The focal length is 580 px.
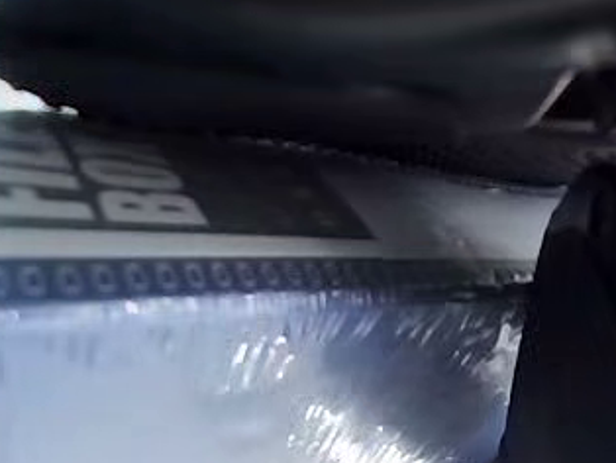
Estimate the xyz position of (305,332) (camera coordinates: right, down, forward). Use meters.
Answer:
(0.000, 0.011, 0.061)

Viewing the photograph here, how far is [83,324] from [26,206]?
0.01 metres

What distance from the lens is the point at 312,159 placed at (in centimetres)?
8.2

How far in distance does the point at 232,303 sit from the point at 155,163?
2.2cm

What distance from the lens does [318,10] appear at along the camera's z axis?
51 mm

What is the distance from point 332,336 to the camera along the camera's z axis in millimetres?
63

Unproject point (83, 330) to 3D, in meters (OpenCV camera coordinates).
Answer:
(-0.019, 0.009, 0.052)

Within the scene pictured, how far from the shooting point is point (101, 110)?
0.07m

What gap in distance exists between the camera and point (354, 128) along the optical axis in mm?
74

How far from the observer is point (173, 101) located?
0.07m

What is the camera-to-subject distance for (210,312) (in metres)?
0.06

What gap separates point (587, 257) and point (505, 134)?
2.2cm

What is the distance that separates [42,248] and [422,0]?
0.125 ft

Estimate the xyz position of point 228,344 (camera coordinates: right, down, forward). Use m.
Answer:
(-0.008, 0.011, 0.058)

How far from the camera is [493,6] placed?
0.05 metres

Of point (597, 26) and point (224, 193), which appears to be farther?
point (224, 193)

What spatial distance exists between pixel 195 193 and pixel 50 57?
1.8 cm

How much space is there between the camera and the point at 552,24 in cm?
4.7
